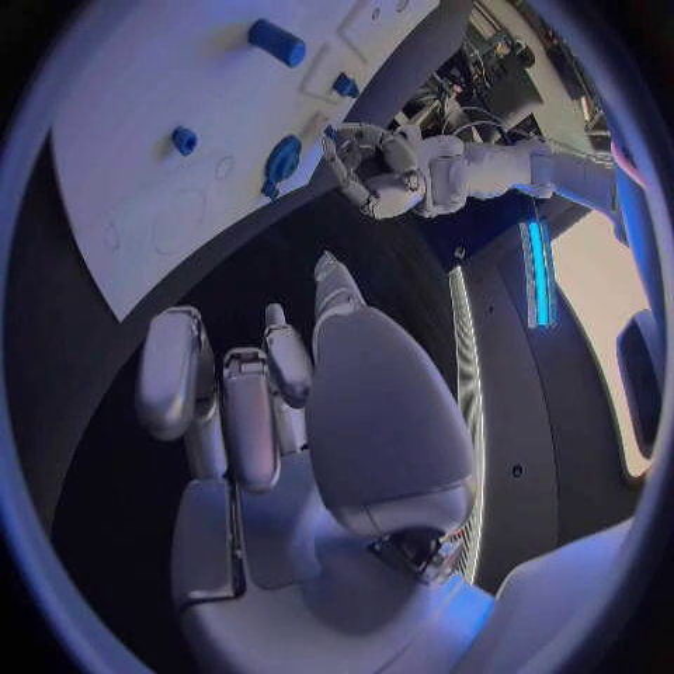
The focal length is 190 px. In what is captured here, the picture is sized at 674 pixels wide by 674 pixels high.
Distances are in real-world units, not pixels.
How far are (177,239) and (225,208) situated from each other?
0.218 ft

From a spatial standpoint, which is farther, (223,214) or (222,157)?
(223,214)

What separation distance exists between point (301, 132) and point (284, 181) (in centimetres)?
8.1

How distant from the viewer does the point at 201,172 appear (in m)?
0.118

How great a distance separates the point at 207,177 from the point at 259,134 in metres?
0.064

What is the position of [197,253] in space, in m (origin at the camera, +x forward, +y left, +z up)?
(0.218, 0.189, 0.093)

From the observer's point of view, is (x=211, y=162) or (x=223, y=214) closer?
(x=211, y=162)

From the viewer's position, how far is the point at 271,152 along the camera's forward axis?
181 millimetres

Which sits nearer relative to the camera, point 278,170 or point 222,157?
point 222,157

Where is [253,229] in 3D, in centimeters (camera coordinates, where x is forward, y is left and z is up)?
(33.1, 15.3, 16.7)

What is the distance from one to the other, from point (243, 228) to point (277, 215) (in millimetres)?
119

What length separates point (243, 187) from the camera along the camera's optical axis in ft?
0.620

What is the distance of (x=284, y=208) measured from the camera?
1.302 ft

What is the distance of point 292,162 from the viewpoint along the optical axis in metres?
0.209

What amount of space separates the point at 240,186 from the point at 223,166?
46 millimetres

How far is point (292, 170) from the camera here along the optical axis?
22.0 cm

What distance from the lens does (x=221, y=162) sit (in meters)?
0.130

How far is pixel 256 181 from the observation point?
20.2 cm

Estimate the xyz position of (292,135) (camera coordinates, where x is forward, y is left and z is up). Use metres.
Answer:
(0.187, 0.049, 0.205)

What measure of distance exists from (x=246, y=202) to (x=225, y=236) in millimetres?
72

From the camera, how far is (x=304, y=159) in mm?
261
